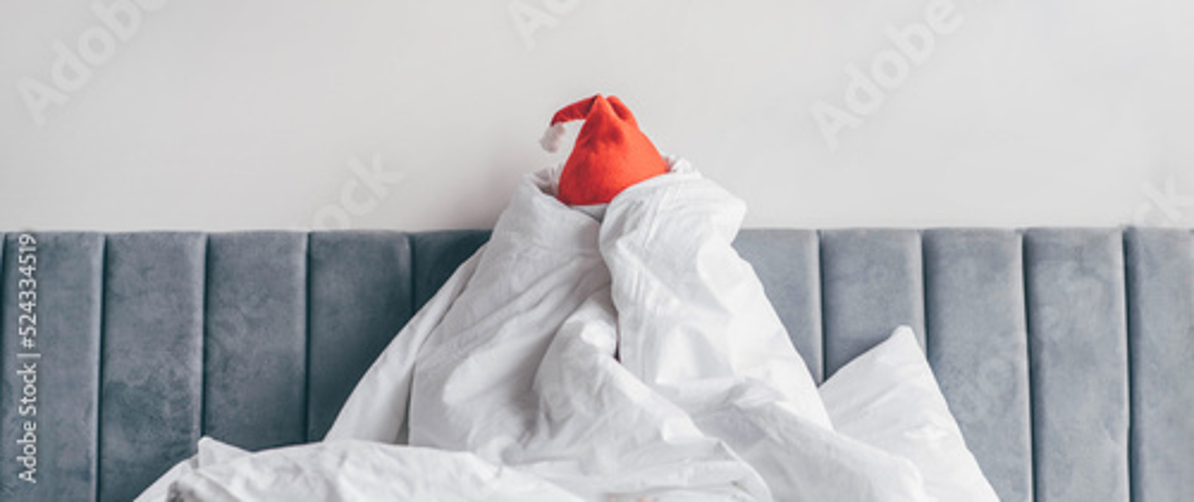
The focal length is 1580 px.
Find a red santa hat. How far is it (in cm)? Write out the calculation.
Pixel: (602, 151)
Edge pixels: (576, 103), (622, 190)
Size in pixels = sqrt((622 - 576)^2 + (190 - 103)^2) = 98 px
Real size: about 19.0 cm
Distance from the camera = focal length * real size / size in pixels = 1580 * 19.0 / 98 = 306.3 cm
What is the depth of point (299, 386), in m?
3.173
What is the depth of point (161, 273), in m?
3.152
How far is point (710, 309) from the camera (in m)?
2.937
